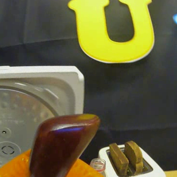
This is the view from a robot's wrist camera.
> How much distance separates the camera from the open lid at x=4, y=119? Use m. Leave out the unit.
0.189
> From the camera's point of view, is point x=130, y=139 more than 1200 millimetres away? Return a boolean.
false
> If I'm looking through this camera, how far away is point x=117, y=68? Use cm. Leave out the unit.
53.3
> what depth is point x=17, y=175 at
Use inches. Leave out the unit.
3.3
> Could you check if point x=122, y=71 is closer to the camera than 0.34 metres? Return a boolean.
false
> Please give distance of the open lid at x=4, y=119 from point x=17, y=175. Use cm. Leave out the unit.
12.7
